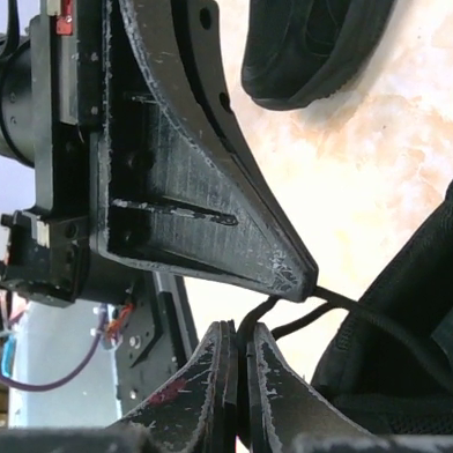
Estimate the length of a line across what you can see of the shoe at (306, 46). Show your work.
Physical span ≈ 8.7 cm
Opposite edges: (246, 46), (376, 46)
Apparent span = 376 − 246 = 130 px
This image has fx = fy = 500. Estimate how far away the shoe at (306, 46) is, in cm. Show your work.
Distance from the camera = focal length × physical span ÷ apparent span = 500 × 8.7 ÷ 130 = 33.5 cm
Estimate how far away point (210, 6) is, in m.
0.196
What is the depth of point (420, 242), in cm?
17.4
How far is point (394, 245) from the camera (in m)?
0.293
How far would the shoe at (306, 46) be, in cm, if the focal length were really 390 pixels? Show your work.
Distance from the camera = focal length × physical span ÷ apparent span = 390 × 8.7 ÷ 130 = 26.1 cm
